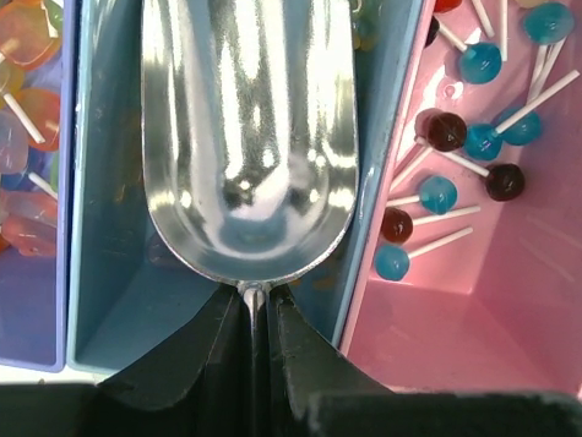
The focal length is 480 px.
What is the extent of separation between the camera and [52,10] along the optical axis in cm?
15.1

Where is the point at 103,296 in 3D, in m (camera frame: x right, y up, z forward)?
(-0.057, -0.024, 0.145)

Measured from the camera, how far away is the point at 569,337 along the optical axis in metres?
0.145

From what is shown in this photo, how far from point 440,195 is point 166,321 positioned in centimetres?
10.9

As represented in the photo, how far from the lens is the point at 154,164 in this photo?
0.126 m

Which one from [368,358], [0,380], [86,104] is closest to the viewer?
[86,104]

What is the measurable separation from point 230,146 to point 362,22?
6.1cm

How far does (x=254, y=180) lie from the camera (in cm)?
12.6

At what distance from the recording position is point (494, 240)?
7.54 inches

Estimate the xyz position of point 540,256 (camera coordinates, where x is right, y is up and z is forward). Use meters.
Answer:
(0.085, -0.013, 0.164)

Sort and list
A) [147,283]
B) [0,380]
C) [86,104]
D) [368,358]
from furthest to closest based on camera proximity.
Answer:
1. [0,380]
2. [147,283]
3. [368,358]
4. [86,104]

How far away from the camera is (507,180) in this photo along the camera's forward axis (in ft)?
0.580

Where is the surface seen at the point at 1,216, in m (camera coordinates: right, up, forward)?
(-0.108, 0.001, 0.175)

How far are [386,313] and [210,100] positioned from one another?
10.1 cm

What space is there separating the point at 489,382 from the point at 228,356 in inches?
3.63

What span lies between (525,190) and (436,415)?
0.166 meters

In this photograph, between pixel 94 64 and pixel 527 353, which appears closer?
pixel 94 64

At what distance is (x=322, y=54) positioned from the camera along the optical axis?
0.127 meters

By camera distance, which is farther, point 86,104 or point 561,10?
point 561,10

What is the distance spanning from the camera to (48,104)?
0.543 ft

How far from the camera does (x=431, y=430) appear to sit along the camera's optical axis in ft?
0.108

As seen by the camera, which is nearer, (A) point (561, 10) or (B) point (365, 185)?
(B) point (365, 185)

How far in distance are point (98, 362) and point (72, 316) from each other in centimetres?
1.5
